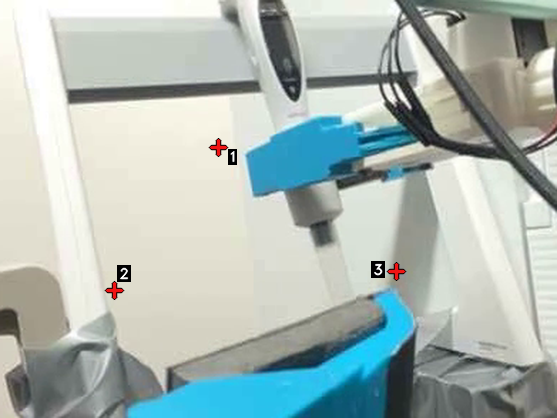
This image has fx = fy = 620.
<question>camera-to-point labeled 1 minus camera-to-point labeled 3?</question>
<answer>17.5 centimetres.</answer>
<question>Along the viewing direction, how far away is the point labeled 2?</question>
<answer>67.9 centimetres.</answer>
